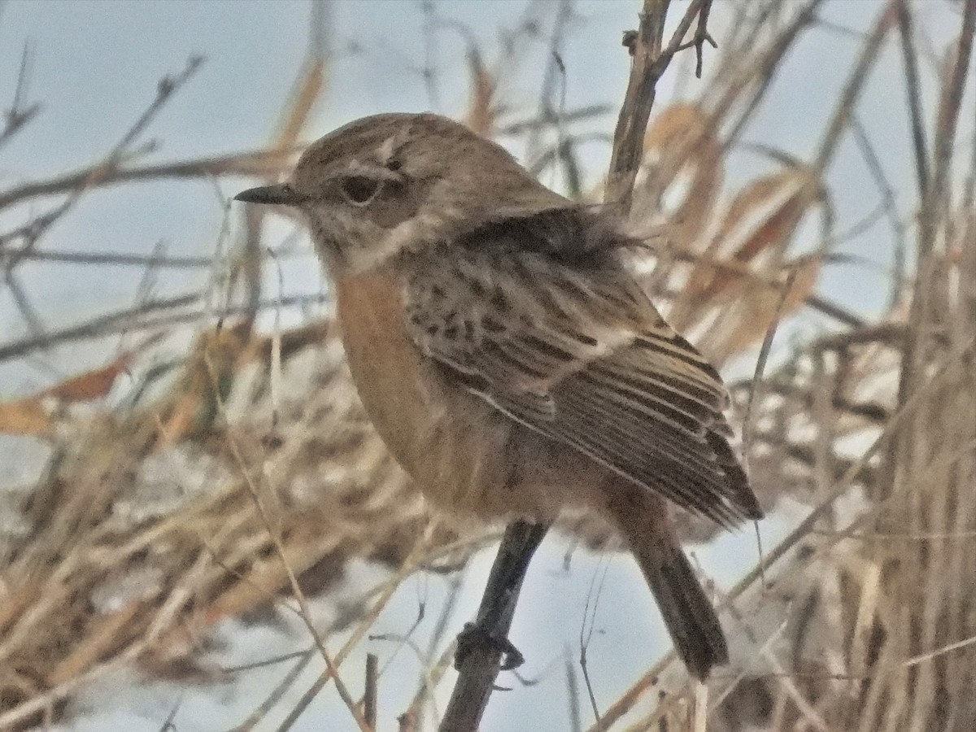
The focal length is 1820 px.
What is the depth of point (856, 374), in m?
0.36
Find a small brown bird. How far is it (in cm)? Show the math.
Location: (517, 348)
Edge pixels: (326, 137), (724, 660)
Size in pixels = sqrt((724 - 326)**2 + (660 - 137)**2) = 657 px
Physical size ~ 10.5 cm
Depth = focal length * physical size / size in pixels = 1820 * 10.5 / 657 = 29.1 cm
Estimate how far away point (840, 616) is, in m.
0.34
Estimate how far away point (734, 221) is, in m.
0.37
